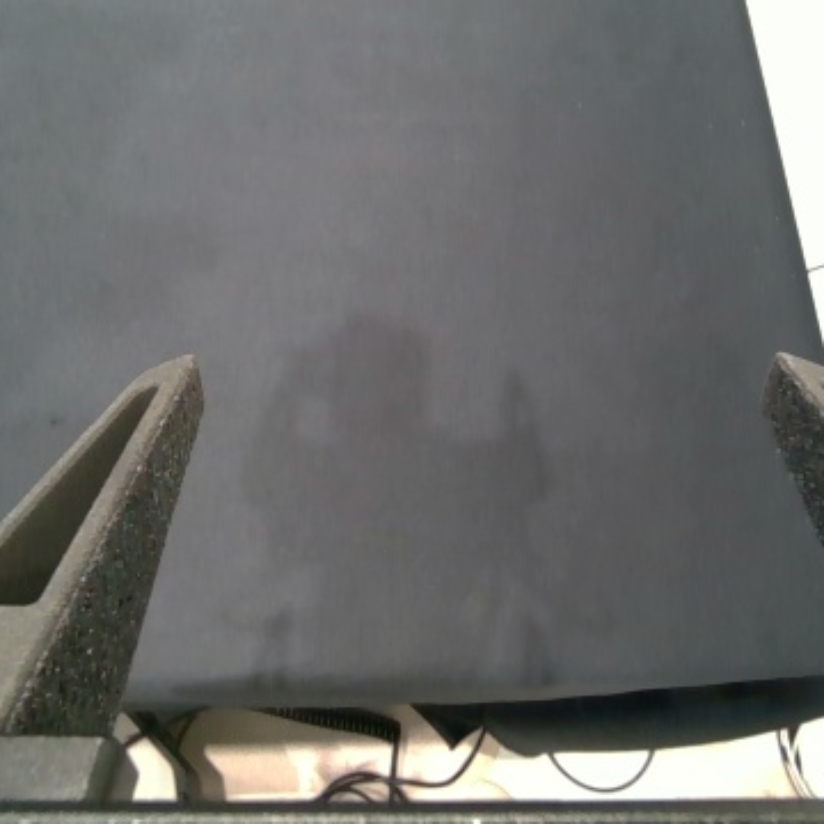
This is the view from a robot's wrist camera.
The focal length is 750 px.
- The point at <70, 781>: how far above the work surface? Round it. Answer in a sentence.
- Relative to the work surface, the height of the point at <70, 781> is 25 cm.
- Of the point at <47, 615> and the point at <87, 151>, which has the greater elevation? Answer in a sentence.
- The one that's higher is the point at <47, 615>.
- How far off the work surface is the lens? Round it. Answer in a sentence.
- The camera is 31 cm above the work surface.
